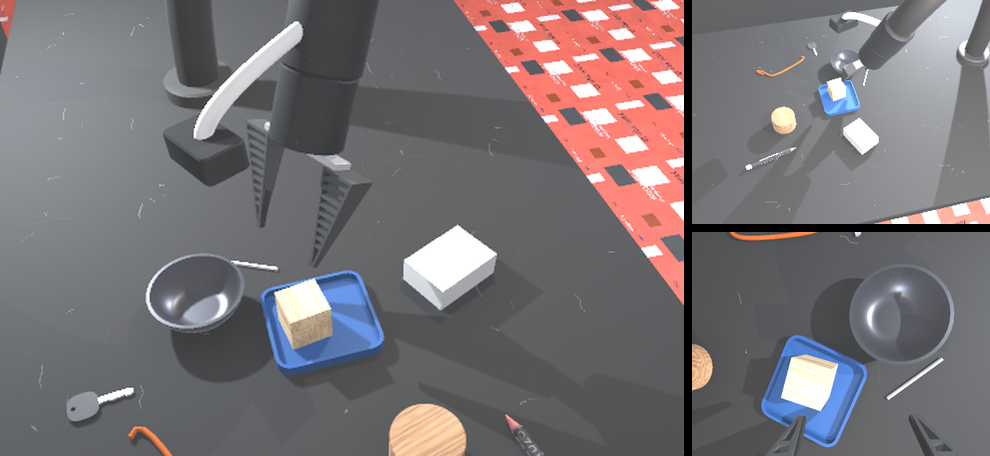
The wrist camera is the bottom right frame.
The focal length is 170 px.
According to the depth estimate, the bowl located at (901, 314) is 0.17m from the camera.
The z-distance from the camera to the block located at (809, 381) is 0.14m.
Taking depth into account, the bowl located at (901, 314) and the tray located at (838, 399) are 0.11m apart.
